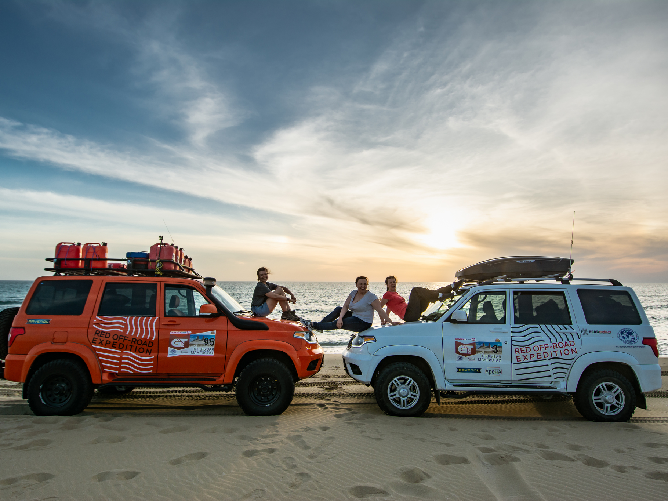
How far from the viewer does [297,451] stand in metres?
4.73

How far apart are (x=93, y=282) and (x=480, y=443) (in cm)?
577

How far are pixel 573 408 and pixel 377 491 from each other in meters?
4.64

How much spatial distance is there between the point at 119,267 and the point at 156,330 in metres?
1.31

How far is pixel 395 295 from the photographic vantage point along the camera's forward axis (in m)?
8.60

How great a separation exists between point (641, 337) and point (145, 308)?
7.16 meters

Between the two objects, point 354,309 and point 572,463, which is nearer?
point 572,463

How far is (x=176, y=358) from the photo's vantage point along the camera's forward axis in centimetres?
593

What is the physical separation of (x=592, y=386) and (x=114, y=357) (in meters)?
6.83

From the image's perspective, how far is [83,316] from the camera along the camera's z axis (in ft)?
19.3

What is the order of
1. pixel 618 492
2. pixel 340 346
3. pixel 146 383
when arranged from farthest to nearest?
pixel 340 346 → pixel 146 383 → pixel 618 492

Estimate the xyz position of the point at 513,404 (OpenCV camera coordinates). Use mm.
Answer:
(3034, 2616, 7042)

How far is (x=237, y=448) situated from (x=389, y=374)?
2.36 meters

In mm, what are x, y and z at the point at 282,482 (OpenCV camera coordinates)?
(-501, 2261, 4004)

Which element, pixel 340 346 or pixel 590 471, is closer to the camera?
pixel 590 471

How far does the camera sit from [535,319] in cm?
612

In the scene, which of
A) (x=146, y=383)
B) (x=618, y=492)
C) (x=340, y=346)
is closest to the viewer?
(x=618, y=492)

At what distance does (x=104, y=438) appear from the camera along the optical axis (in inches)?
197

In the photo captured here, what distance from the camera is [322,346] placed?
1658cm

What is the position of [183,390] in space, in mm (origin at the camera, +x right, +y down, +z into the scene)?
(-2885, 2697, 7847)

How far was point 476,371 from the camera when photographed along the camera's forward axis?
5986 millimetres

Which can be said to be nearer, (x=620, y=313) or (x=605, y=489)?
(x=605, y=489)

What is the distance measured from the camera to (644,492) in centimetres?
396
